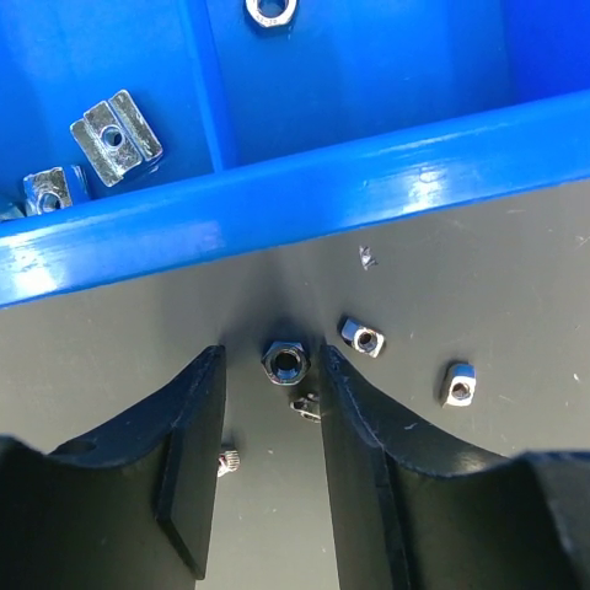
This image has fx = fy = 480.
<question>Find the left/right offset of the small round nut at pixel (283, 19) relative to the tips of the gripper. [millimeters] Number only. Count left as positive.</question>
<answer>-3</answer>
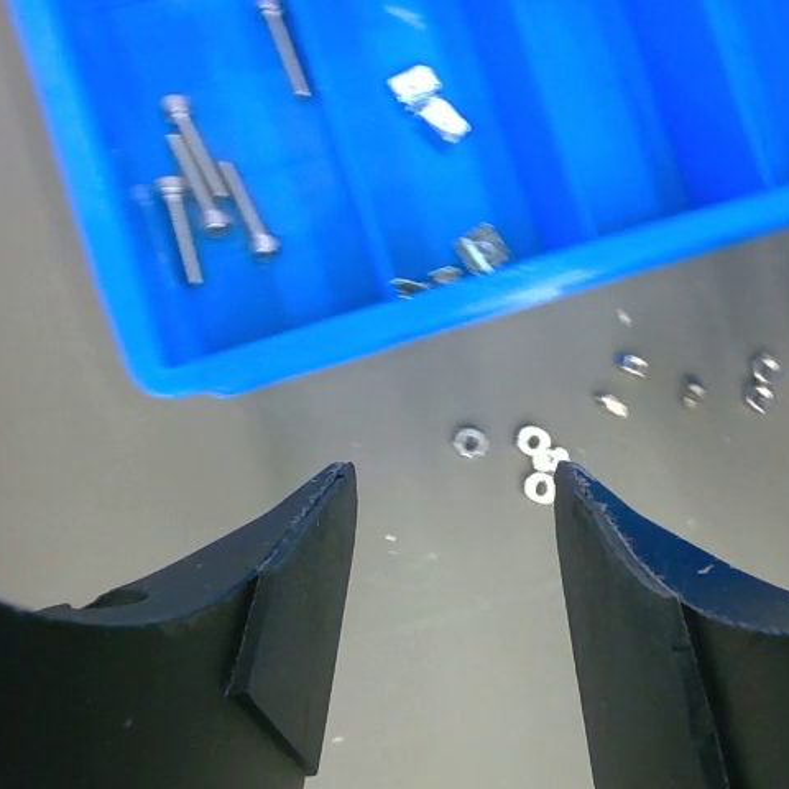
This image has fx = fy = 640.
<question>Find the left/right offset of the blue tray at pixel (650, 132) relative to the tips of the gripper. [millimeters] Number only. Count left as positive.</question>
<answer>-98</answer>
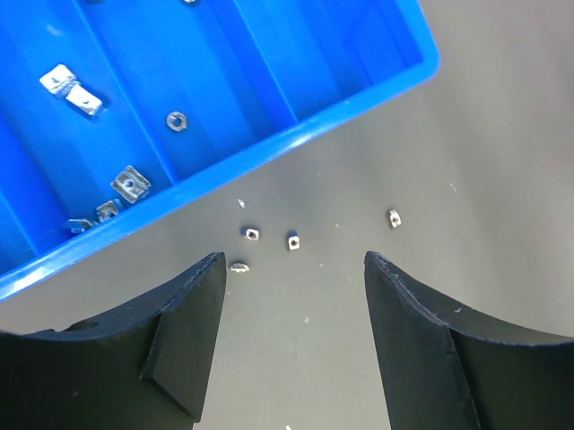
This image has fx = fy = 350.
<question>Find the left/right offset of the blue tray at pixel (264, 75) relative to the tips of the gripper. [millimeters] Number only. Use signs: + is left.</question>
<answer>20</answer>
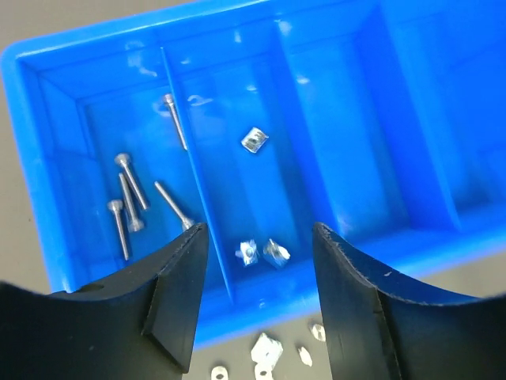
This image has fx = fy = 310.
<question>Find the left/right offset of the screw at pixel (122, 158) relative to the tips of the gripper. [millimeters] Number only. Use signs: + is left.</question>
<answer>111</answer>
